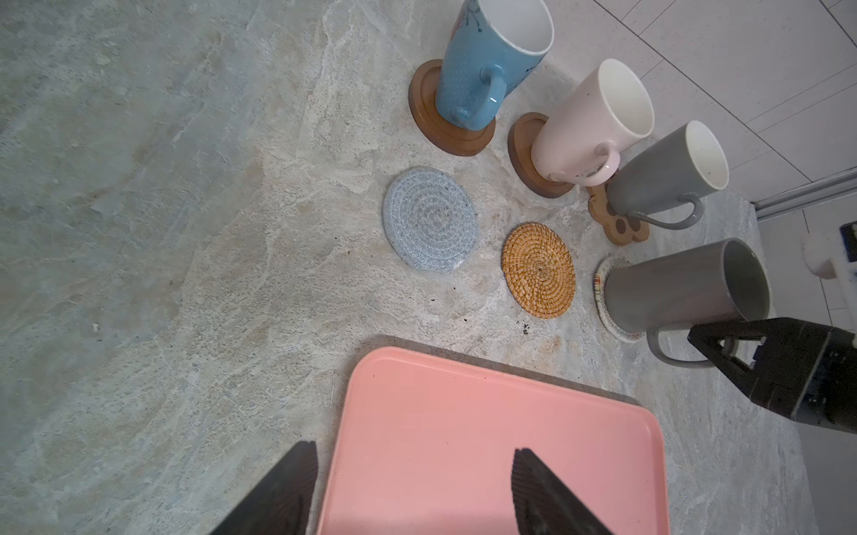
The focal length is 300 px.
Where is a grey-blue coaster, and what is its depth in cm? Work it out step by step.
Pixel: (430, 214)
Edges: (391, 183), (466, 257)
Size in the image = √((466 - 391)² + (257 - 183)²) = 105 px
Actual size ≈ 10.2 cm
Depth = focal length × actual size / size in the image = 300 × 10.2 / 105 = 29.1 cm
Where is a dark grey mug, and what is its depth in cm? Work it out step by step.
Pixel: (680, 170)
Edges: (646, 149), (698, 220)
Size in the image = √((698 - 646)² + (220 - 149)²) = 88 px
Actual size ≈ 10.0 cm
Depth = focal length × actual size / size in the image = 300 × 10.0 / 88 = 34.1 cm
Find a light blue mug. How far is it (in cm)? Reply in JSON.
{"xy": [501, 41], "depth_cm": 24.1}
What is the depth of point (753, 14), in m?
0.396
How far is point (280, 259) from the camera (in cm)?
24.8
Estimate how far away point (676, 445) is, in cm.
38.7
